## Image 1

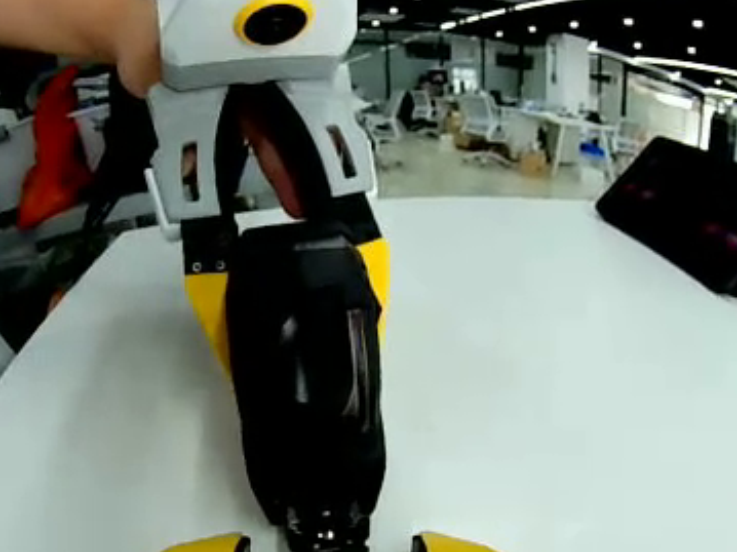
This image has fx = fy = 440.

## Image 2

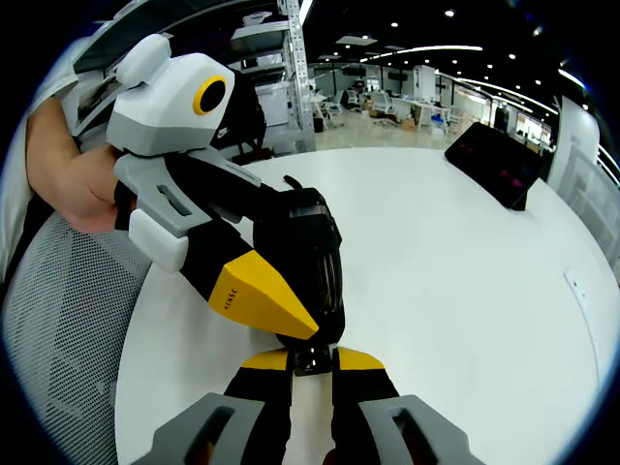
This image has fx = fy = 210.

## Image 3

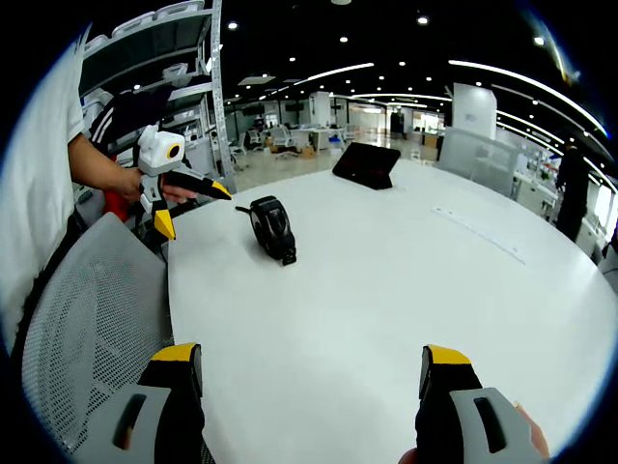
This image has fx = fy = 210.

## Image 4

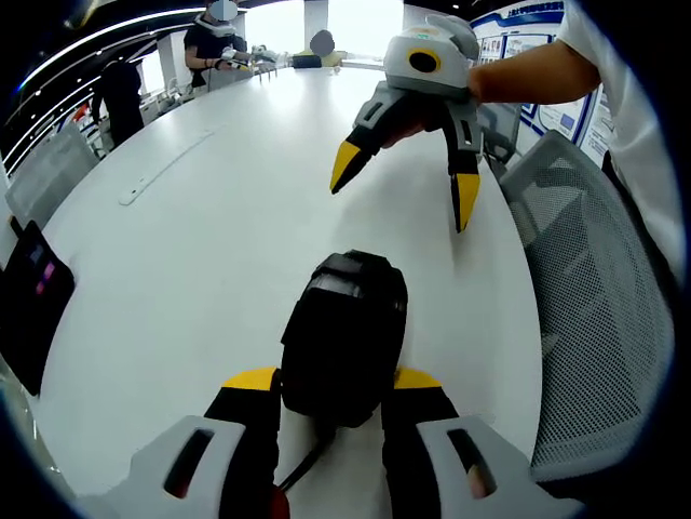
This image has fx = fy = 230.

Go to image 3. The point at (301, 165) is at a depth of 345.3cm.
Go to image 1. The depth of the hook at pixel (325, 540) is 11.4cm.
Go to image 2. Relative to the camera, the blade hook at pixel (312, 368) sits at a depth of 11.0cm.
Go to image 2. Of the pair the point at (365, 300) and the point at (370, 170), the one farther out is the point at (370, 170).
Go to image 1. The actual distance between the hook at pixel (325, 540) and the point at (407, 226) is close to 33.0cm.
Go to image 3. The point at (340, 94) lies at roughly 463.1cm from the camera.
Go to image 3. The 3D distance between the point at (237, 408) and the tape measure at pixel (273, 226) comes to 23.5cm.
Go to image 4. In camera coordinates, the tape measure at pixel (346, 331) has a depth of 7.4cm.
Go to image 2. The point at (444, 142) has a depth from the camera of 271.4cm.
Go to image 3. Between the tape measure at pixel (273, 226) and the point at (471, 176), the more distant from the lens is the point at (471, 176).
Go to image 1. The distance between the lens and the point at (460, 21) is 492.3cm.
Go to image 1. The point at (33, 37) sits 18.1cm from the camera.
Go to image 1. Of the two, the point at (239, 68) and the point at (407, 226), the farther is the point at (407, 226).
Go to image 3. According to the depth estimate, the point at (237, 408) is 13.5cm from the camera.
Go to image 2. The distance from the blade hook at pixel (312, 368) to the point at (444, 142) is 395.6cm.
